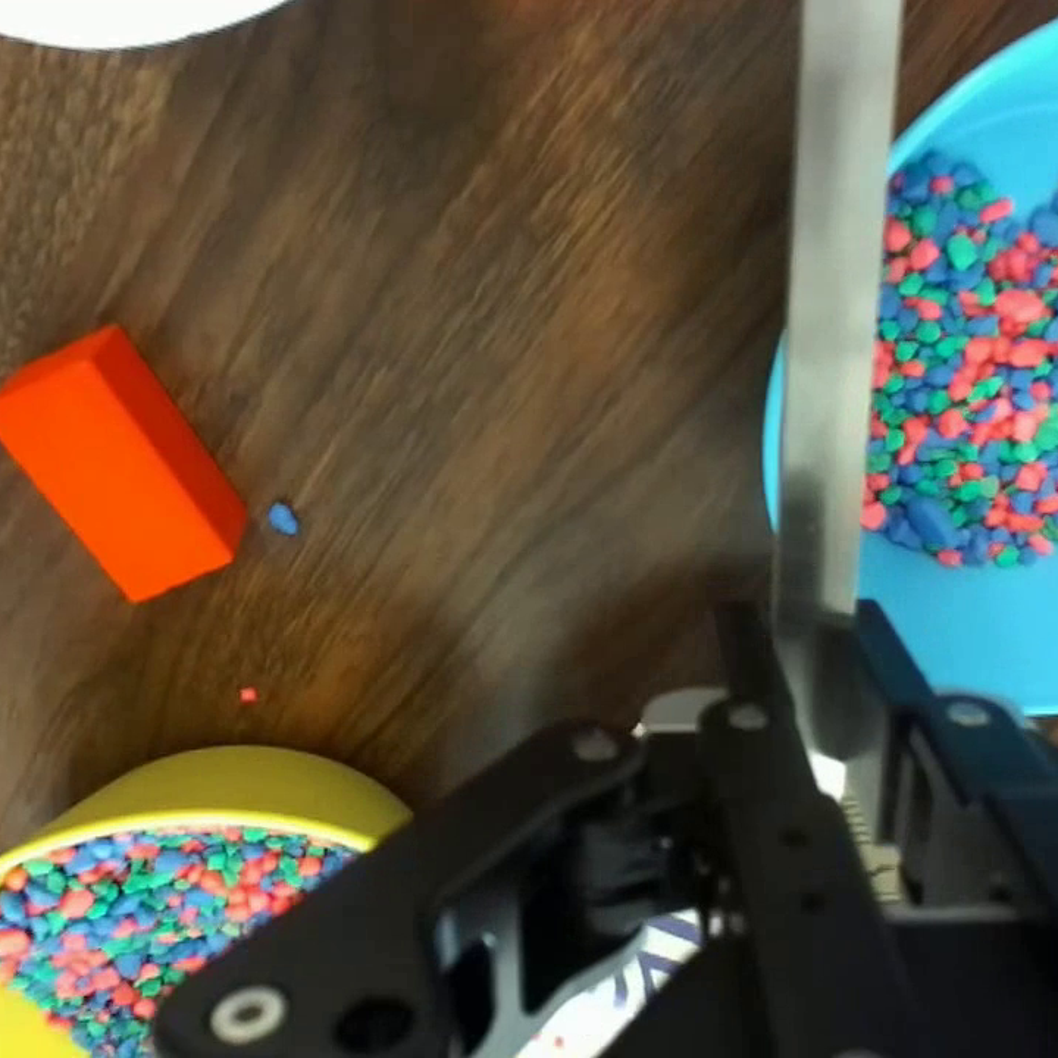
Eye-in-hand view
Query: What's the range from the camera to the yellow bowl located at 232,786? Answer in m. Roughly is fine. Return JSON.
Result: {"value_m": 0.27}
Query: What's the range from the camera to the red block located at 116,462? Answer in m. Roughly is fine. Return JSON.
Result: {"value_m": 0.25}
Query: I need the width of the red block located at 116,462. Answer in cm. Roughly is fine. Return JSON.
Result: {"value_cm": 4}
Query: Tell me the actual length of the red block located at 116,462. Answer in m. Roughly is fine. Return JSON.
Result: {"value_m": 0.06}
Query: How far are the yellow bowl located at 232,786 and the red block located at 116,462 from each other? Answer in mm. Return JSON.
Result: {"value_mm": 86}
